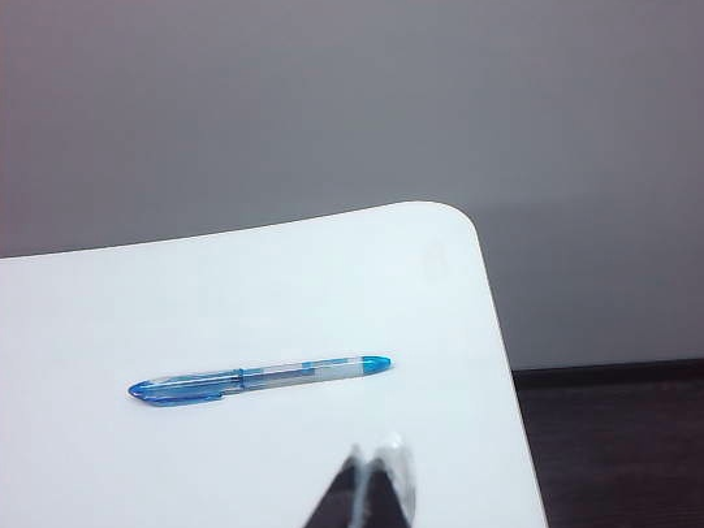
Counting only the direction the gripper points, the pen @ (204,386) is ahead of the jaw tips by 192 mm.
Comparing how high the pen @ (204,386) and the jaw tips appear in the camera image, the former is higher.
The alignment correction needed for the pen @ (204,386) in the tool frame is 120 mm to the left and 177 mm down.
